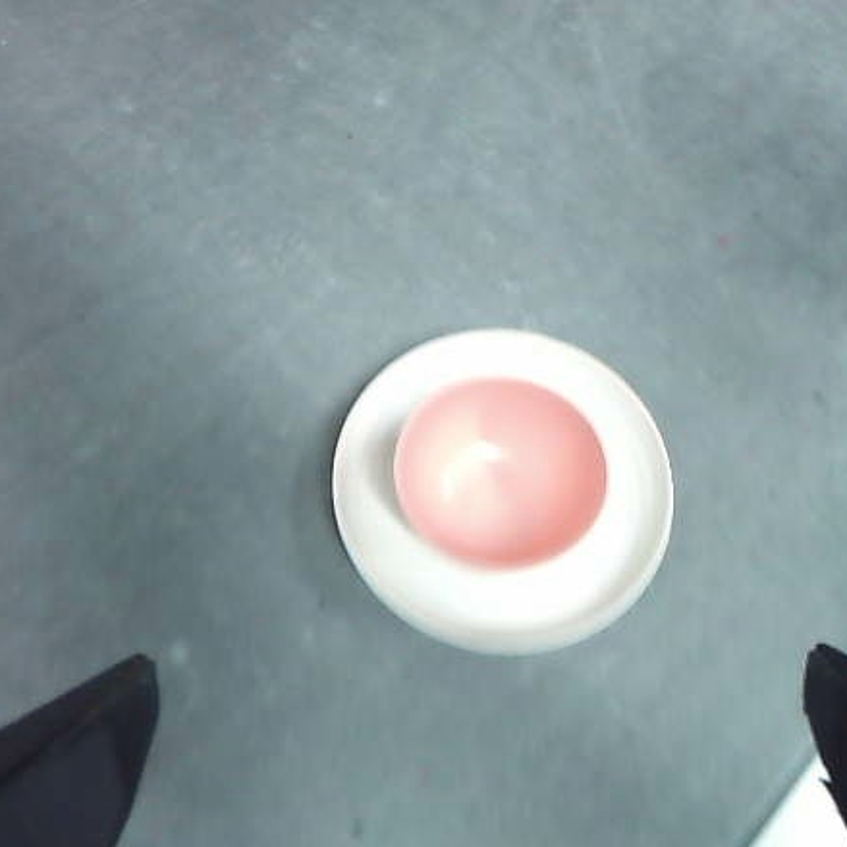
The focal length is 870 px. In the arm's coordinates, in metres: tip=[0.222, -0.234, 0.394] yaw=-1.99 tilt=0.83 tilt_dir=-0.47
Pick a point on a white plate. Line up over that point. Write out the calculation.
White plate: at (545, 606)
Where the gripper would land: (449, 844)
Offset right in the image ≈ 0.052 m
Offset up in the image ≈ 0.124 m
Image right, in the arm's axes = (cos(yaw), sin(yaw)) = (cos(-1.99), sin(-1.99)) = (-0.407, -0.913)
Image up, in the arm's axes = (-sin(yaw), cos(yaw)) = (0.913, -0.407)
Move = offset right × image right + offset up × image up = 0.052 × (-0.407, -0.913) + 0.124 × (0.913, -0.407) = (0.092, -0.098) m
Goal = tip + move = (0.222, -0.234) + (0.092, -0.098) = (0.314, -0.332) m
Distance to move = √(0.092² + (-0.098)²) = 0.134 m
Lined up to begin with (within 0.02 m)? 0.134 ≥ 0.02, so no
